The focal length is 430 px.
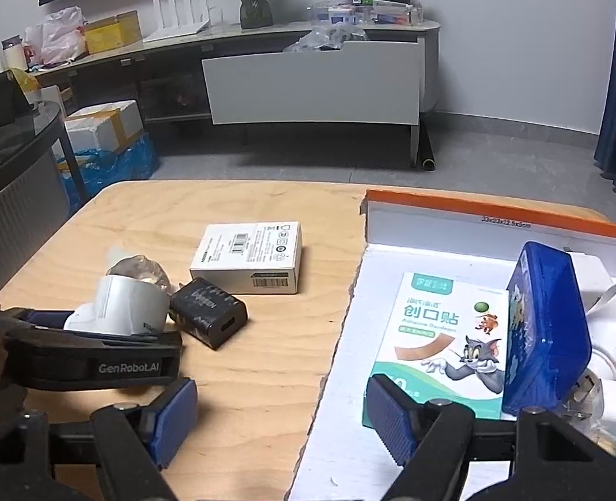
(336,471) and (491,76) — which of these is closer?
(336,471)

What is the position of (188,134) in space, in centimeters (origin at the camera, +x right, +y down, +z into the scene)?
(-47.5, -47.4, 165.4)

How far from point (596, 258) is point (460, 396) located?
0.580 ft

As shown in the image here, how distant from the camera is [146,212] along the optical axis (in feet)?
1.394

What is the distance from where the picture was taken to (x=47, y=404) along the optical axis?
0.228 meters

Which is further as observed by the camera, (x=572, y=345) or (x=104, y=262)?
(x=104, y=262)

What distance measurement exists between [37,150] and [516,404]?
671 millimetres

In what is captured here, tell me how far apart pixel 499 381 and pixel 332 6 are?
52.22 inches

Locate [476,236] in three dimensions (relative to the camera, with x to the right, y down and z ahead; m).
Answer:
(0.129, -0.012, 0.314)

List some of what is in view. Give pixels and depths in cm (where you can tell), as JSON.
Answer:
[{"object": "TV bench", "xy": [312, 79], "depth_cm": 109.5}, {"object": "green plaster pack", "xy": [445, 333], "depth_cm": 22.3}, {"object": "blue tin", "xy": [548, 327], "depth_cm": 18.5}, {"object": "dark glass table", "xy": [7, 149]}, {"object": "orange-rimmed box", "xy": [497, 218], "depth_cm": 30.3}]

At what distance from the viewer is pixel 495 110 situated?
149.7 centimetres

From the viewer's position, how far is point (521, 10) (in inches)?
47.92

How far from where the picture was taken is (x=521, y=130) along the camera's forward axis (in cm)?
149.9

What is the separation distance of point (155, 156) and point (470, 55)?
1.197 metres

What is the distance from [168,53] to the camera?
126.5 cm

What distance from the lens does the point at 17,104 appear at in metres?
0.668

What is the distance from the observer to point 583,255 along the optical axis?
0.273 metres

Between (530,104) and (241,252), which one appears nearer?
(241,252)
